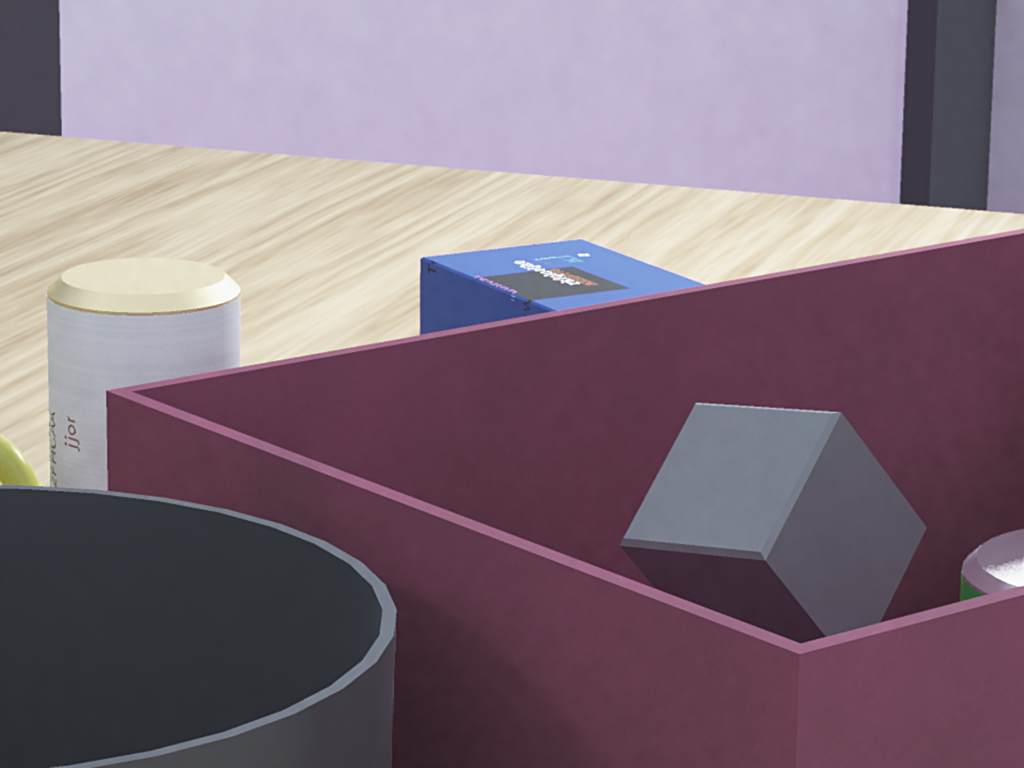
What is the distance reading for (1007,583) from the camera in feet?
3.46

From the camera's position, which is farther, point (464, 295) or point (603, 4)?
point (603, 4)

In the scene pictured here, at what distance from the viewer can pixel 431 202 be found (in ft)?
5.75

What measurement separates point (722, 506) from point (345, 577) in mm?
141

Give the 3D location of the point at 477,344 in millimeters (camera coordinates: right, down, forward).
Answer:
(-10, -11, 1002)

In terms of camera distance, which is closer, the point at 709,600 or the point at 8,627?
the point at 8,627

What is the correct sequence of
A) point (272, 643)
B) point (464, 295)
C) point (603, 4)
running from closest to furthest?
point (272, 643) < point (464, 295) < point (603, 4)

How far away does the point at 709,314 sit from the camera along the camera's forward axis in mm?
1055

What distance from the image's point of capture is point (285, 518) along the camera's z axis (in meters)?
0.88

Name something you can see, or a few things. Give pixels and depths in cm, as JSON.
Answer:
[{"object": "block", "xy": [775, 522], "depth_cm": 90.4}]

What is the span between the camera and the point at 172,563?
855mm

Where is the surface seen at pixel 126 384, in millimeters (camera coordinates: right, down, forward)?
(-104, 0, 978)

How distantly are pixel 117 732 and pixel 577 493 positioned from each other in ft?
0.68

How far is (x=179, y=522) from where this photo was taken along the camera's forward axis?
0.85 m

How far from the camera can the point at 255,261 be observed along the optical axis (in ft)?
5.33

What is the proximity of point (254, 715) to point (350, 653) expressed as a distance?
1.90 inches

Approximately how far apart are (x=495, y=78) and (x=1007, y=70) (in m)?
0.70

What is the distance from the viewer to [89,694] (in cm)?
87.1
